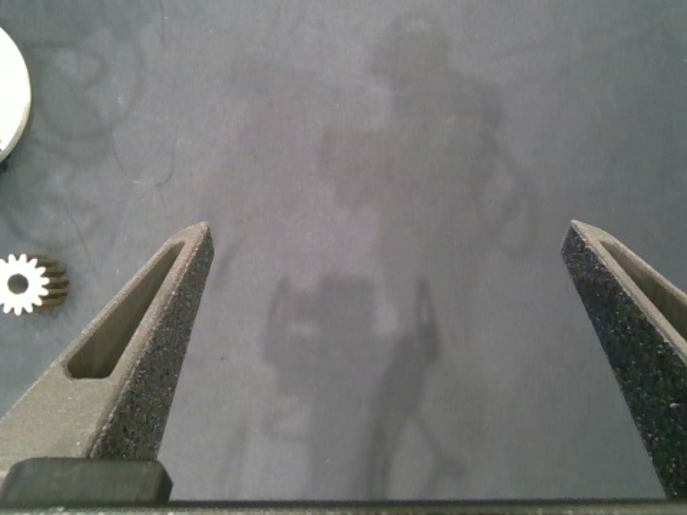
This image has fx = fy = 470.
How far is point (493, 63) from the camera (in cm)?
35.3
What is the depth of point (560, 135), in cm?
35.4
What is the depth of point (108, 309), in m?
0.095
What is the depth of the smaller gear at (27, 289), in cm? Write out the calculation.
Physical size ≈ 4.0 cm
Endpoints: (27, 255), (27, 312)
Apparent size = 312 - 255 = 57 px
Depth = focal length · physical size / apparent size = 470 · 4.0 / 57 = 33.0 cm
